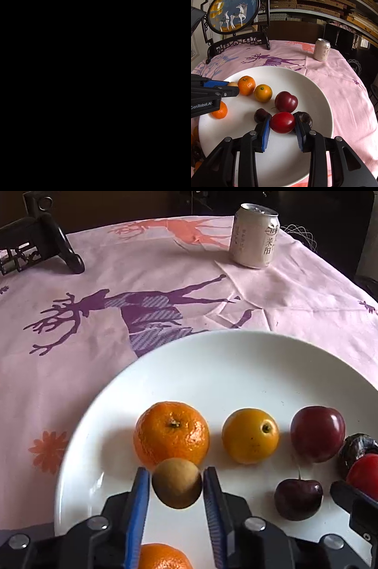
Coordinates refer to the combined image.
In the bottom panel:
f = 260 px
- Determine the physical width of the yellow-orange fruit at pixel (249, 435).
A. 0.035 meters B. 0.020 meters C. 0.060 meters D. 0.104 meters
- A
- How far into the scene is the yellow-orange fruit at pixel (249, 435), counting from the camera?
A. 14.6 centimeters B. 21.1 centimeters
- A
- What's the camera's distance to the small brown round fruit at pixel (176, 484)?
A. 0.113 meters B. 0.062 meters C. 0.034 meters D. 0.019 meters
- A
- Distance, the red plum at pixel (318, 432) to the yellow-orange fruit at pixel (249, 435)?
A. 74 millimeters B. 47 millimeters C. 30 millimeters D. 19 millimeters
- B
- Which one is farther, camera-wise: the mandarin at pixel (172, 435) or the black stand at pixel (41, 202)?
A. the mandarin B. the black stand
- B
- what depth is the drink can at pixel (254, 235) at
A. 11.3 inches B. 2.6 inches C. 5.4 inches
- A
